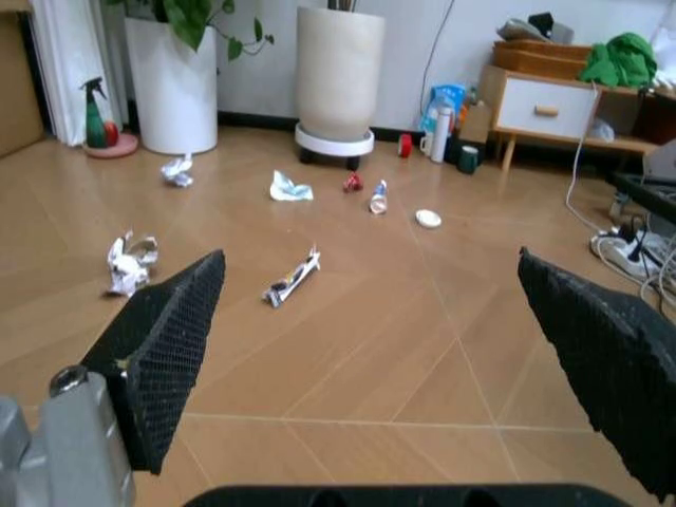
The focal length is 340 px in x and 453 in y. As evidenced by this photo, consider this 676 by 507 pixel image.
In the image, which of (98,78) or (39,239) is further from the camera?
(98,78)

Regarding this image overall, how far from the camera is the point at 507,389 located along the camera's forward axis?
2.355 ft

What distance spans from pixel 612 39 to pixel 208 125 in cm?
212.5

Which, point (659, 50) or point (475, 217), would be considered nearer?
point (475, 217)

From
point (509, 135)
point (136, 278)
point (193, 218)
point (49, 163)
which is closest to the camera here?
point (136, 278)

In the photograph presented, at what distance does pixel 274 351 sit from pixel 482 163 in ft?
5.424

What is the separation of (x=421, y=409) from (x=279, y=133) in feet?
5.244

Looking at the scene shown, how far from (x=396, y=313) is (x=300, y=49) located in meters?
1.069

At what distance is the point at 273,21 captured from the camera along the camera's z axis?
1.837 metres

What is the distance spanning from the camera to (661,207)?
1.238m

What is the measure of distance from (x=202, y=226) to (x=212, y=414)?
1.970 feet

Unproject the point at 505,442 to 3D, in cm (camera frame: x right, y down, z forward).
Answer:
(31.8, 26.0, 62.3)

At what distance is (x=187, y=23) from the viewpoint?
131.9 cm

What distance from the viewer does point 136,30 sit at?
53.86 inches

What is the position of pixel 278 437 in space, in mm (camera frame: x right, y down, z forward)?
(-98, 237, 586)

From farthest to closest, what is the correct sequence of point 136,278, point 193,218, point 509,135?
point 509,135
point 193,218
point 136,278

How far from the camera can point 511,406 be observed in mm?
688

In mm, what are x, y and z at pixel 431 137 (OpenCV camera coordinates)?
(535, -487, 1863)

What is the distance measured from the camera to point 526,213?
143.8 centimetres

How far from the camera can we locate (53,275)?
841 millimetres

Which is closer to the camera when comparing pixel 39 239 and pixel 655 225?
pixel 39 239

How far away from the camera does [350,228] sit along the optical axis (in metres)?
1.183

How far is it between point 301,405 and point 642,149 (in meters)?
2.129
